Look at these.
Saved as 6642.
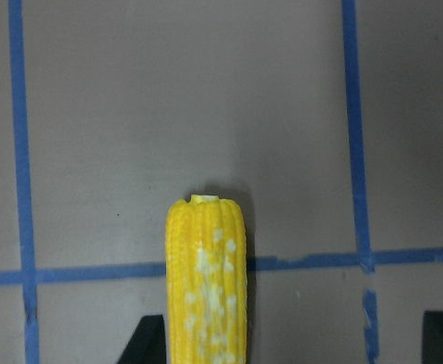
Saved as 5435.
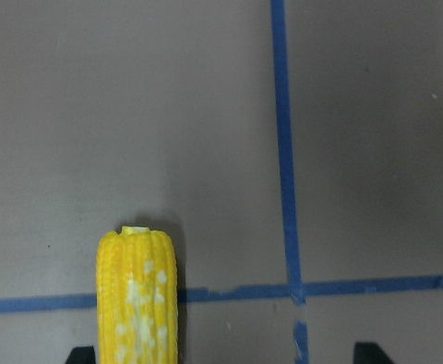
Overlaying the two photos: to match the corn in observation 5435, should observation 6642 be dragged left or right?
Left

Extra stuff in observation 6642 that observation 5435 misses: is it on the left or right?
Left

